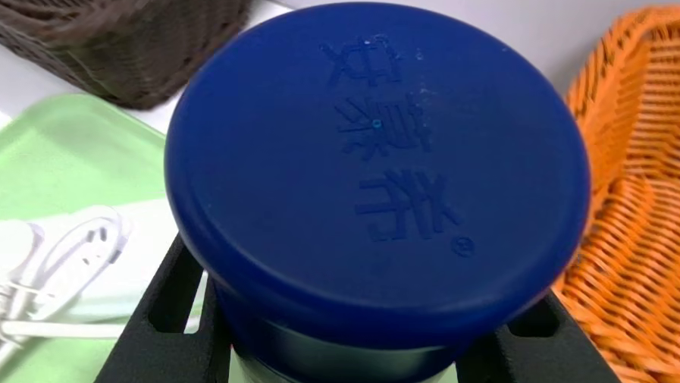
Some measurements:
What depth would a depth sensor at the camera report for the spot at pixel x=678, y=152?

28.0cm

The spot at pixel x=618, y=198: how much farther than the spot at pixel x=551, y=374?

20.7cm

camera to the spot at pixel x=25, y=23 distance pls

23.2cm

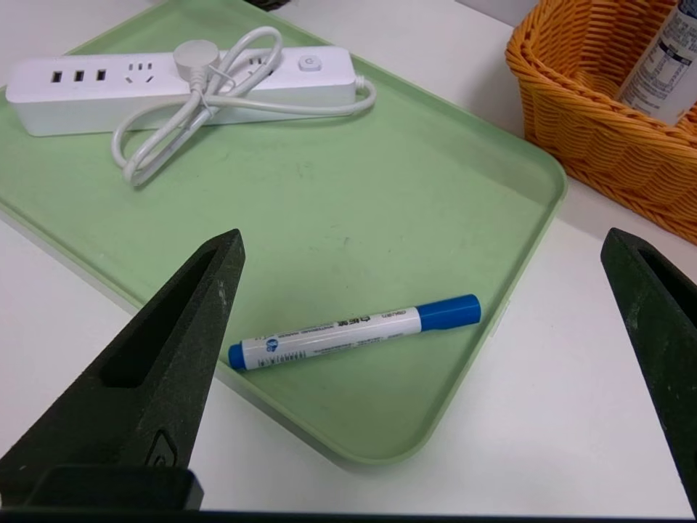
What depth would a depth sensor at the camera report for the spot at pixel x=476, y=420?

25.6cm

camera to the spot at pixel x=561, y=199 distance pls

33.3cm

